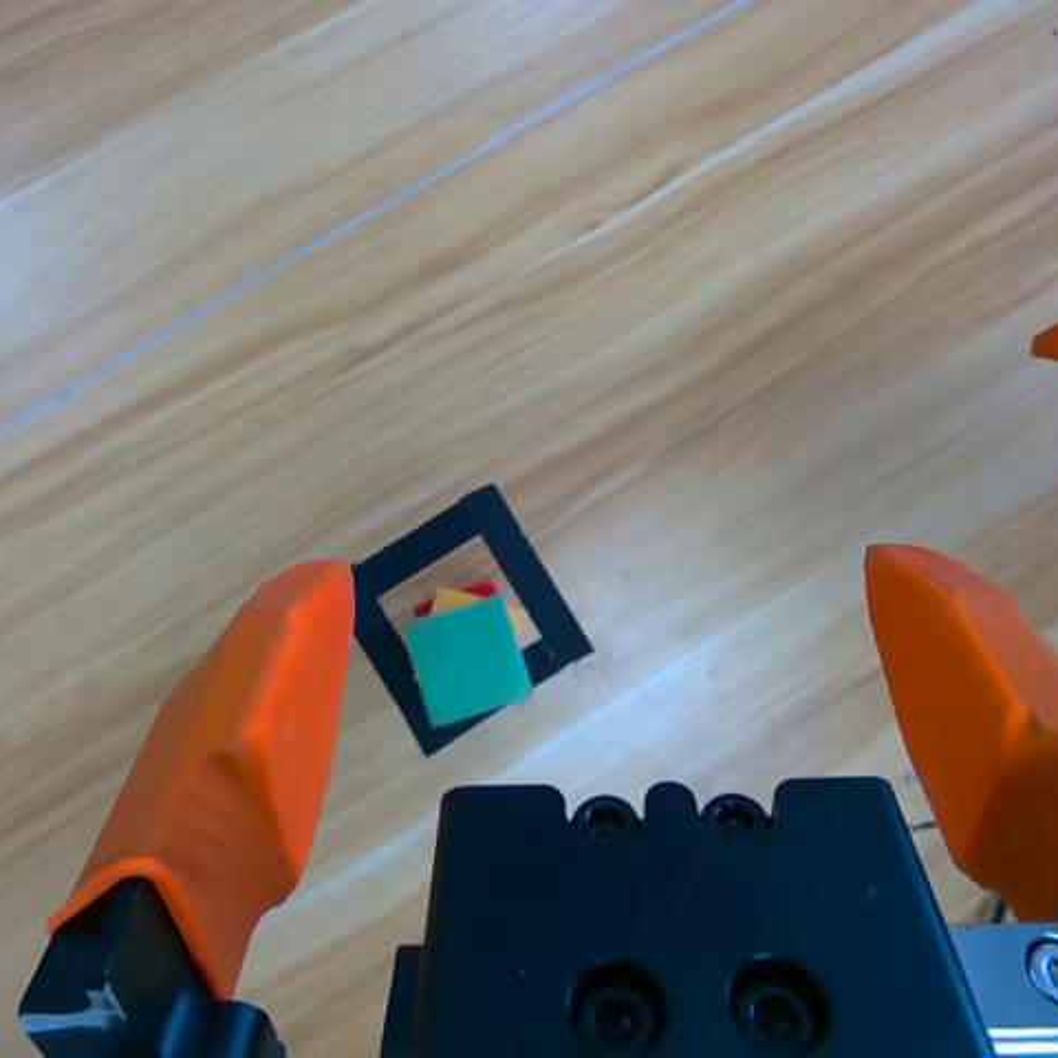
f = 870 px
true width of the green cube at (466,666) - 4.0 cm
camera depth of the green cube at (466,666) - 32.8 cm
